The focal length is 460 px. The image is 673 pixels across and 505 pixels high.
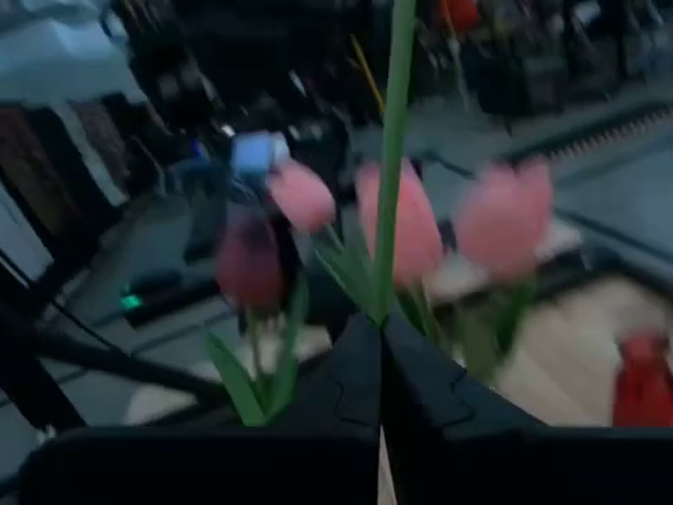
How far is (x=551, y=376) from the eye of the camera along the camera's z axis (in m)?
0.49

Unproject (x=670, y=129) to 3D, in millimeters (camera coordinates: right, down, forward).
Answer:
(2199, -806, 2965)

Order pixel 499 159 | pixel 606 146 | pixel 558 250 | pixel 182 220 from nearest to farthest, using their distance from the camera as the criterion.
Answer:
1. pixel 558 250
2. pixel 182 220
3. pixel 606 146
4. pixel 499 159

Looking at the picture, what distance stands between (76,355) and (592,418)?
537 millimetres

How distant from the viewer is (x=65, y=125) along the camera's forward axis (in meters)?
4.33

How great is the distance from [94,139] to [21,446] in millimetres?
3202

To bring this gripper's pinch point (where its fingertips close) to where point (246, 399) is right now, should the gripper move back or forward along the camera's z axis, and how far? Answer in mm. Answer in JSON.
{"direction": "forward", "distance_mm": 138}

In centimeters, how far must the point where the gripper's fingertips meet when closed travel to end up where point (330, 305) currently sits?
43.2

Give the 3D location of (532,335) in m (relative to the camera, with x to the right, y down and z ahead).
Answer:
(0.240, 0.102, 0.556)

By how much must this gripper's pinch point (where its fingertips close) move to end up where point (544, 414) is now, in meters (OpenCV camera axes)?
(0.198, 0.143, 0.343)

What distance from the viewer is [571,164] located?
9.853 feet

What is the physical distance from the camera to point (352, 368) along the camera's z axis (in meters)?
0.07

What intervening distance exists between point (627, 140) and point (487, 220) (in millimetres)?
3524

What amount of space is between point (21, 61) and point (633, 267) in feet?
16.94

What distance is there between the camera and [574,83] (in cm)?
430.3

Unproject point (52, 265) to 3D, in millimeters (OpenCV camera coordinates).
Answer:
(-2321, 110, 3692)

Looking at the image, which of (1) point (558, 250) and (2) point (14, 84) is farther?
(2) point (14, 84)

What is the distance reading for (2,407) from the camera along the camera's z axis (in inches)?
100.27

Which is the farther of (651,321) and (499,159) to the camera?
(499,159)

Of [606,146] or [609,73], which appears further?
[609,73]

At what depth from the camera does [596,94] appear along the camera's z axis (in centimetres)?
408.7

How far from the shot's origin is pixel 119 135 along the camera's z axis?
4.53 metres

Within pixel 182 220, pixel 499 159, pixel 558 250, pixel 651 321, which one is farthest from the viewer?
pixel 499 159

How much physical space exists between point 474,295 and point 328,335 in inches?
8.49

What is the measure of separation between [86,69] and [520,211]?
5.24 meters

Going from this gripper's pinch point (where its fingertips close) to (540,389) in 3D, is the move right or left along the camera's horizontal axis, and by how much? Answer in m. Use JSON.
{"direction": "right", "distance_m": 0.207}

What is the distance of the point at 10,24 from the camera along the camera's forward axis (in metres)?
4.05
